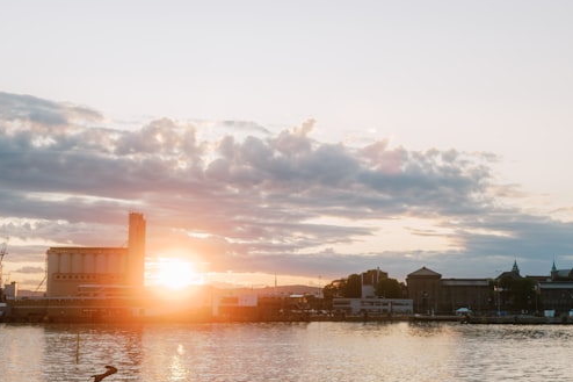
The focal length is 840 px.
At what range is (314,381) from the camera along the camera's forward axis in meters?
63.3

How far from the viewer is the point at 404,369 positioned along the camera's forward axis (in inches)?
2991

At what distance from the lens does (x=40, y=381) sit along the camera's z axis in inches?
2608

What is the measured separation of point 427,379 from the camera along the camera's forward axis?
65672mm

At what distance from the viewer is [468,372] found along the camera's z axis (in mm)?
72651
